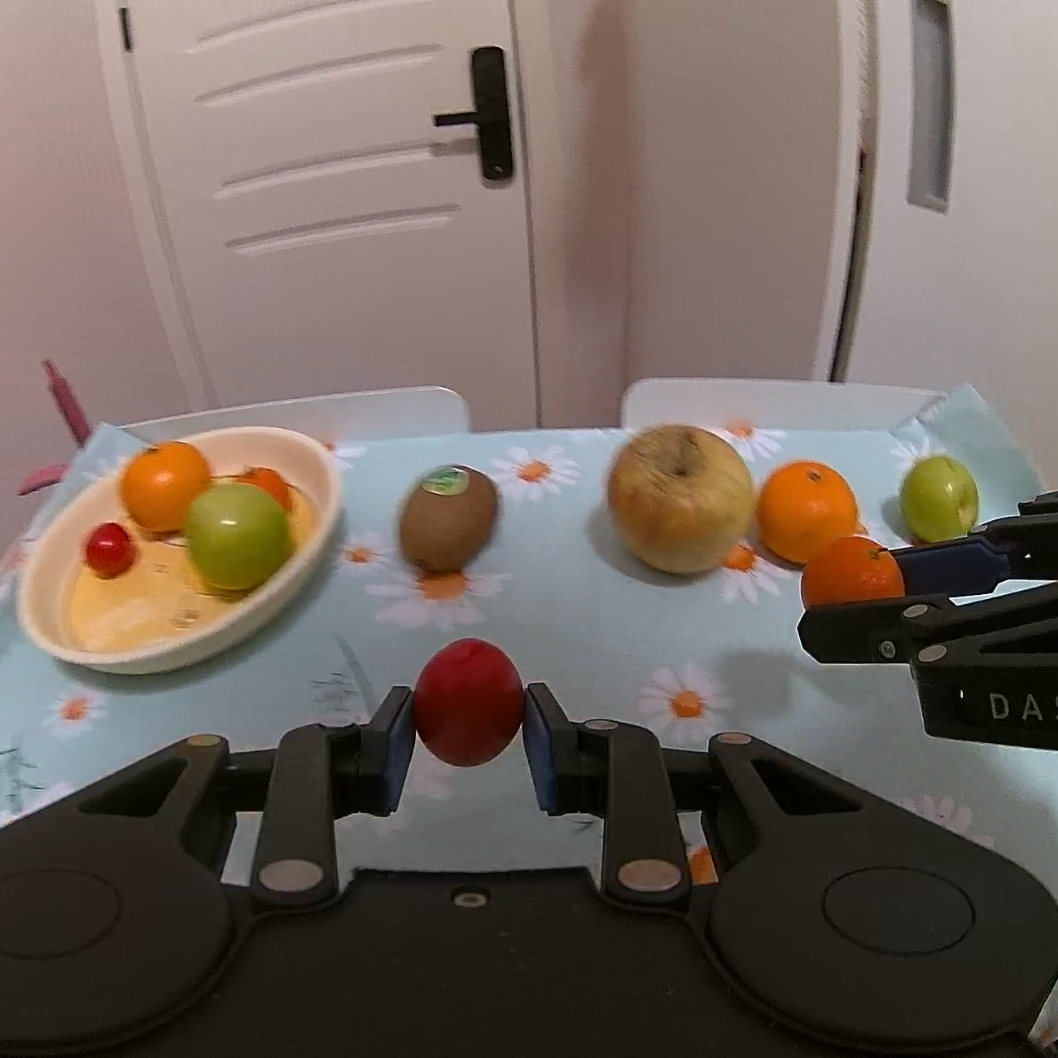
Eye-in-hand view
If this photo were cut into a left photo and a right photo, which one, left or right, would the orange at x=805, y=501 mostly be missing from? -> left
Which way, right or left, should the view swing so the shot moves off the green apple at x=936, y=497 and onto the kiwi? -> left
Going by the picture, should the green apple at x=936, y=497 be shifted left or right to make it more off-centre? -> right
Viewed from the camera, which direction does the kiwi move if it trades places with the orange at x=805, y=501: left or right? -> right
